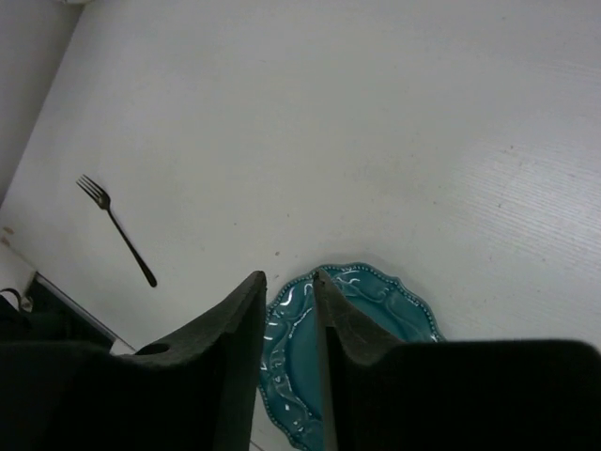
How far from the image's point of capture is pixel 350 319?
0.301 ft

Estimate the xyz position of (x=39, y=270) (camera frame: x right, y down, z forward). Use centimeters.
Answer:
(-42.3, 6.7, 59.1)

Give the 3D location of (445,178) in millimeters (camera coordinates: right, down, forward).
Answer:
(146, -50, 377)

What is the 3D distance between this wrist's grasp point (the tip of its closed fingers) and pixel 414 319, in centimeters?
24.2

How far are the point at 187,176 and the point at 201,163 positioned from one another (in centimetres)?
2.7

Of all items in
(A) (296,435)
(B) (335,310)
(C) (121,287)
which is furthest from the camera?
(C) (121,287)

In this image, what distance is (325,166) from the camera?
42.7 cm

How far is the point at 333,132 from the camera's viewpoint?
0.427 metres

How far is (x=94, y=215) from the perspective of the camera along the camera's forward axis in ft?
1.831

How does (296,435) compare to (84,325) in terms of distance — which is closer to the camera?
(296,435)

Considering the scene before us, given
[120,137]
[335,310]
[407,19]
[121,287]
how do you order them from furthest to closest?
[120,137] > [121,287] > [407,19] > [335,310]

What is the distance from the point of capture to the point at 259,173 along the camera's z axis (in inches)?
18.09

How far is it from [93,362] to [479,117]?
0.408 m

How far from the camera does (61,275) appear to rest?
57.0cm

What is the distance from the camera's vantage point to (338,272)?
38.6 centimetres

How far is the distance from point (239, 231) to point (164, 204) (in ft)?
0.418

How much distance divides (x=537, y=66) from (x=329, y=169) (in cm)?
22.8

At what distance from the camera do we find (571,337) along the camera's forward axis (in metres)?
0.324

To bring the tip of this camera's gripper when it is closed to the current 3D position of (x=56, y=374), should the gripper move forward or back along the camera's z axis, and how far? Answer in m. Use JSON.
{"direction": "back", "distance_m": 0.117}

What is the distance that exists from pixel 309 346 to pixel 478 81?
0.327 meters

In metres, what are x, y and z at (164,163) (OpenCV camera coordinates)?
(-0.193, -0.092, 0.520)

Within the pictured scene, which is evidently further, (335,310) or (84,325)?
(84,325)

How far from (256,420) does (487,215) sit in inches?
13.19

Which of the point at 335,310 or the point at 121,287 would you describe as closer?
the point at 335,310

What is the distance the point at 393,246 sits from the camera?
1.277 feet

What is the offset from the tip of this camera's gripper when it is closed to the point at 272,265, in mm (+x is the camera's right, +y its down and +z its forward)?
(-30, 25, 291)

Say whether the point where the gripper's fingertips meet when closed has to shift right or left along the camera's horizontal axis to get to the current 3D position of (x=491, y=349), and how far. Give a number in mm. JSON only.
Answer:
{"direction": "right", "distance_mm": 22}
